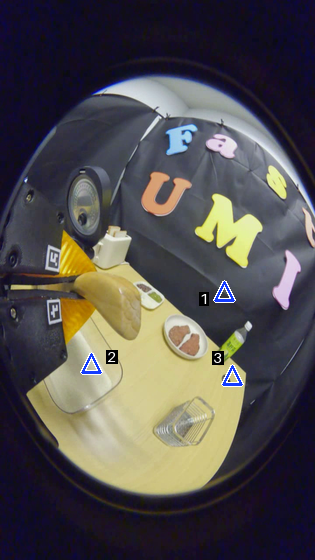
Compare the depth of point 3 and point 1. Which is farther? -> Point 1 is the farther one.
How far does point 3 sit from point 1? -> About 410 mm, straight-line.
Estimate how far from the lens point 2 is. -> 266 mm from the camera.
